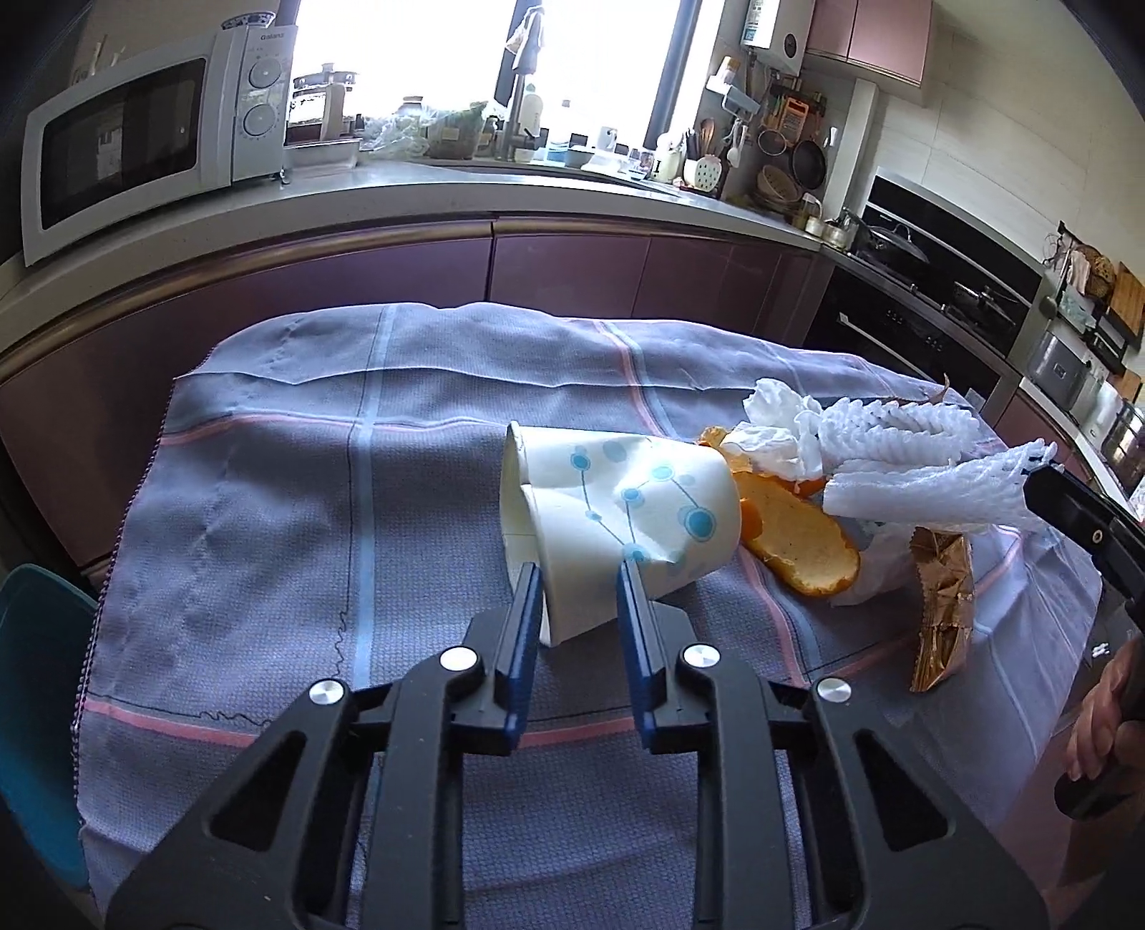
1. From the camera's view, to reach the paper cup, which way must the gold wrapper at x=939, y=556 travel horizontally?
left
2. Is the paper cup thinner than 39 millimetres in width? (Y/N)
N
